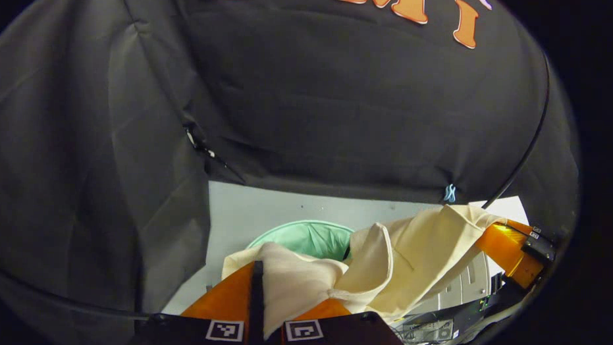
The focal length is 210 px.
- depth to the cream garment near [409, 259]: 16.9 centimeters
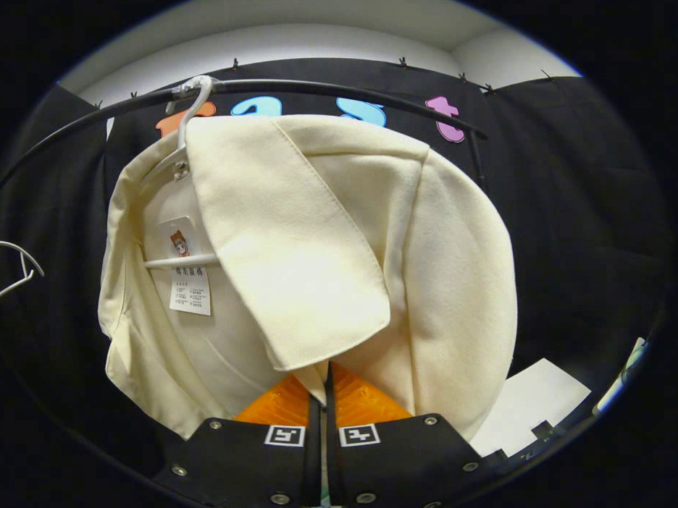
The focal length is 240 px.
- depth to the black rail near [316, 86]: 19.0 centimeters
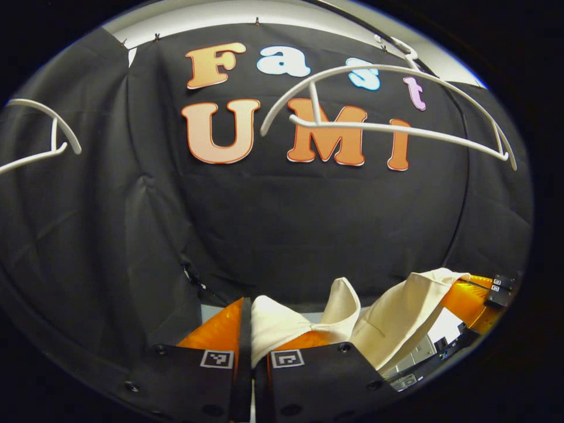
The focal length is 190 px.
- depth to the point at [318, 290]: 114.2 centimeters
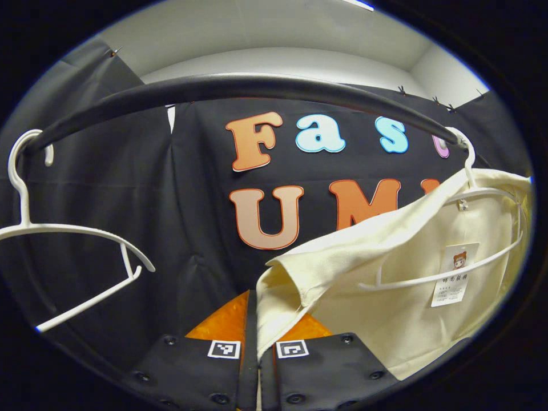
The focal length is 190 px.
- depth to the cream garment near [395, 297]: 15.2 centimeters
